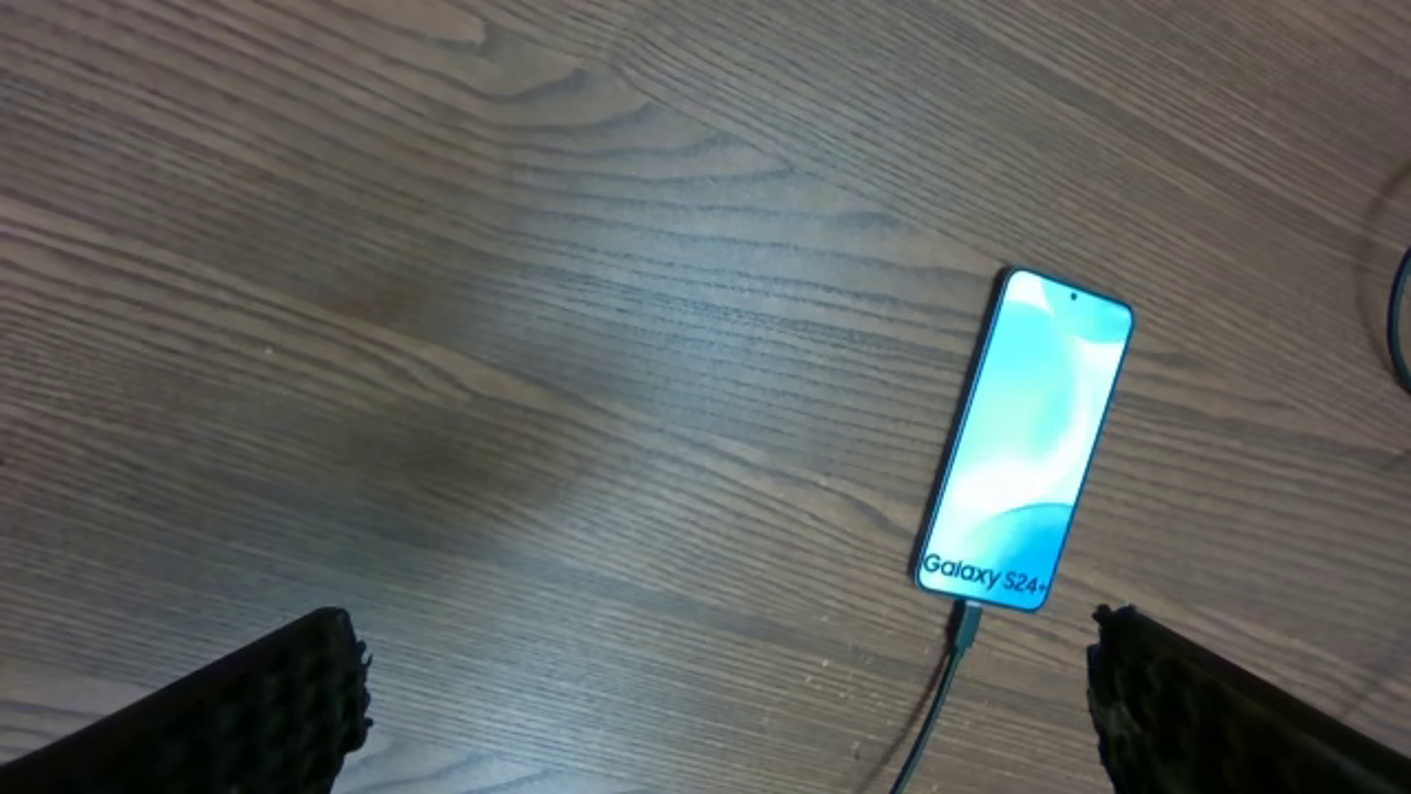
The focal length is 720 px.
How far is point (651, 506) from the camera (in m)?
0.310
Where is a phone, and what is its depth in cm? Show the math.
Location: (1054, 340)
Endpoints: (975, 598), (1071, 286)
Size in the image = √((1071 - 975)² + (598 - 286)²) = 326 px
Physical size ≈ 15.5 cm
Depth = focal length × physical size / size in the image = 720 × 15.5 / 326 = 34.2 cm
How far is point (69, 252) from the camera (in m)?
0.249
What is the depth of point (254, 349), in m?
0.267
